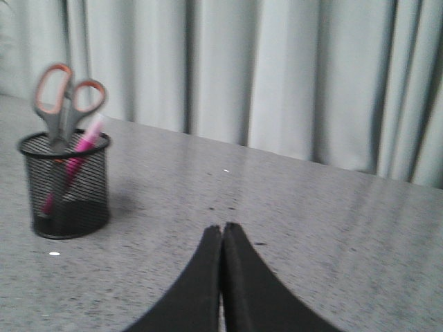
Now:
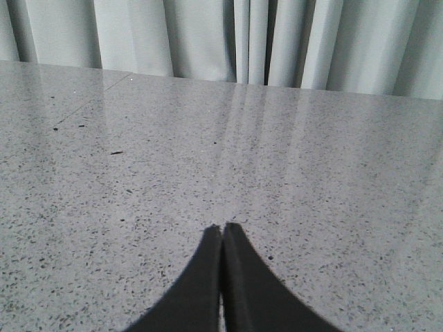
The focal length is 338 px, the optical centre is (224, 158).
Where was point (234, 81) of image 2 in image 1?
[375, 173]
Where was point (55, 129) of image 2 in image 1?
[210, 209]
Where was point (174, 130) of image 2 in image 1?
[313, 227]
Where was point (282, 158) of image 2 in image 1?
[431, 286]
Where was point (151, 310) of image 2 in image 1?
on the gripper
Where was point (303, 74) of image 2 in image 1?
out of view
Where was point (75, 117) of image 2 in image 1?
[225, 198]
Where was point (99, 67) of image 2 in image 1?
[245, 143]
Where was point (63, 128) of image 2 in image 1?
[216, 209]
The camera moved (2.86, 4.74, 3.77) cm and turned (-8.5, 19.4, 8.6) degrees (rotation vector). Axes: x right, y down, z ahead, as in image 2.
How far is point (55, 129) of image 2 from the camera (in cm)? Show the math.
In image 1: (210, 209)
Lens distortion: small
With the camera's turn undone = (210, 209) rotated by (8.5, -19.4, -8.6) degrees = (95, 171)
Disparity in y = 171 - 129 = 42 px
Pixels from centre = 171 - 158 = 13 px
Depth = (focal length · move down - pixels from centre · move ahead) / disparity = (338 · 4.74 - 13 · 3.77) / 42 = (1602.12 - 49.01) / 42 = 1553.11 / 42 = 37.0 cm
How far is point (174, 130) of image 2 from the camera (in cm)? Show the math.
In image 1: (313, 227)
Lens distortion: small
With the camera's turn undone = (313, 227) rotated by (8.5, -19.4, -8.6) degrees = (201, 169)
Disparity in y = 169 - 130 = 39 px
Pixels from centre = 169 - 158 = 11 px
Depth = (focal length · move down - pixels from centre · move ahead) / disparity = (338 · 4.74 - 11 · 3.77) / 39 = (1602.12 - 41.47) / 39 = 1560.65 / 39 = 40.0 cm
